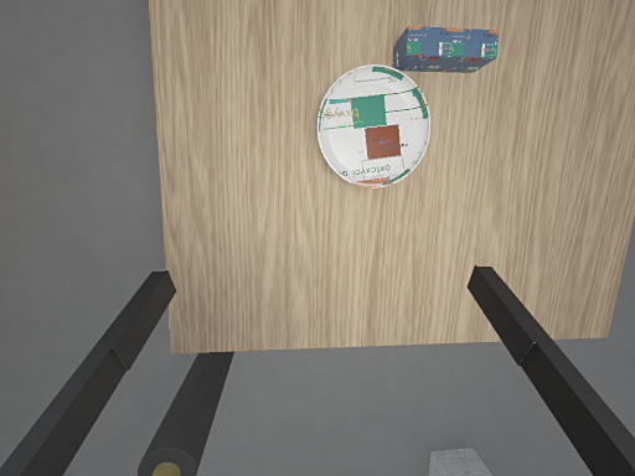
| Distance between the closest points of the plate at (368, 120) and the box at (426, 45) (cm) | 0.7 |
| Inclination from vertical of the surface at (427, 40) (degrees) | 90 |
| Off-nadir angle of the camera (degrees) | 12 |
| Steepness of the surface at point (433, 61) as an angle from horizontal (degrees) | 89 |
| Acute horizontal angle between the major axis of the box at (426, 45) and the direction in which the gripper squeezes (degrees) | 0 |
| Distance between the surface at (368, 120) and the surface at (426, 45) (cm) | 10.9 |
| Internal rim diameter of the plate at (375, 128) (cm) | 15.8 |
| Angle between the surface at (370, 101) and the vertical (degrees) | 90 |
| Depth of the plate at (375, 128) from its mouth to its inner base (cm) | 1.6 |
